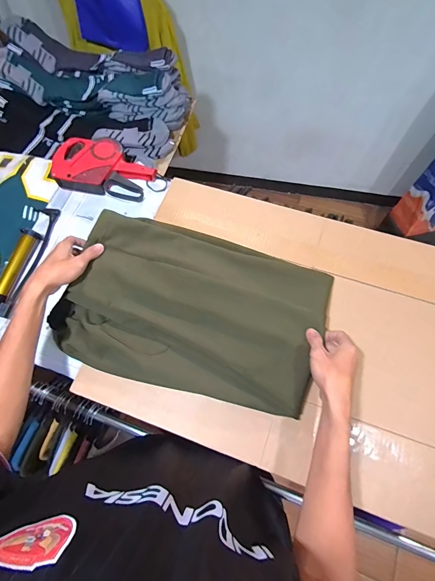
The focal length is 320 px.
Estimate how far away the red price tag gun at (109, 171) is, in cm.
73.6
